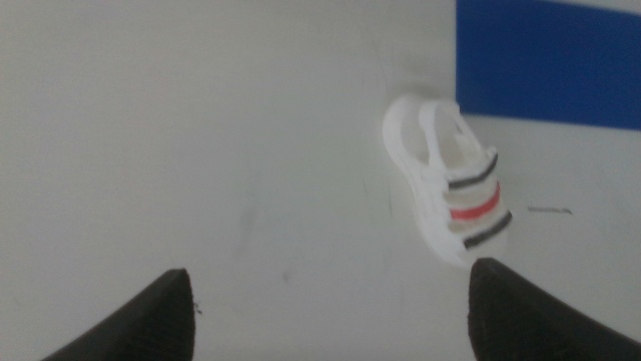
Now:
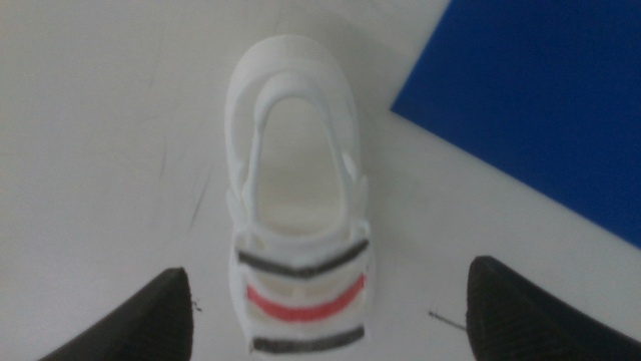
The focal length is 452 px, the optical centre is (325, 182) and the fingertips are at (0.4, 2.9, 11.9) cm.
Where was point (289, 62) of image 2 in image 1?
[420, 101]
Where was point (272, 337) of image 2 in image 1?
[472, 235]
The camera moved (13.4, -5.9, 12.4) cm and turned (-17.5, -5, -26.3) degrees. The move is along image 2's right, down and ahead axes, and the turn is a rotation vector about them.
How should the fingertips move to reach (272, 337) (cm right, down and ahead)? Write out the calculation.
In image 1: (472, 235)
Lens distortion: small
With the camera's turn undone = (472, 235) rotated by (17.5, 5, 26.3) degrees = (505, 171)
Parallax in x = 505 - 272 = 233 px
Pixels from centre = 505 - 325 = 180 px
Depth = (focal length * move right - pixels from centre * move ahead) / parallax = (452 * 13.4 - 180 * 12.4) / 233 = (6056.8 - 2232) / 233 = 3824.8 / 233 = 16.4 cm
Right of the camera = (x - centre x) * depth / focal length = (272 - 325) * 16.4 / 452 = -1.9 cm
Down from the camera = (y - centre y) * depth / focal length = (337 - 182) * 16.4 / 452 = 5.6 cm
Offset = (right, down, depth) - fingertips = (-1.9, 5.6, 16.4) - (0.4, 2.9, 11.9) = (-2.3, 2.7, 4.5) cm
Between the fingers? no
